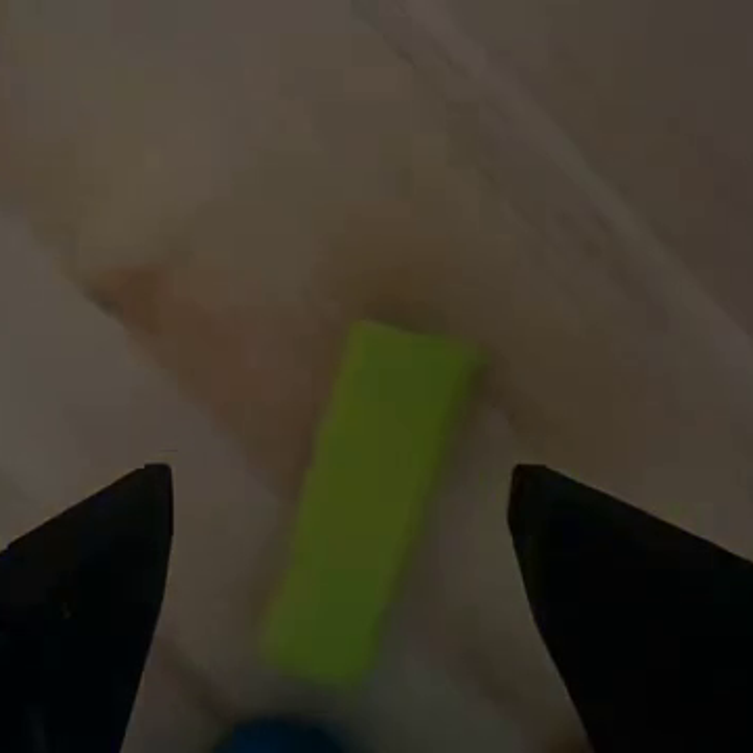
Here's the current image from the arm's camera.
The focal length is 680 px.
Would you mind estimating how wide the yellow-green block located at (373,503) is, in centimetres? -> Approximately 3.0 centimetres.
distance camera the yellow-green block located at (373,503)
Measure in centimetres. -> Approximately 15.4 centimetres.
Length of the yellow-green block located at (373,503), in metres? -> Approximately 0.087 metres.
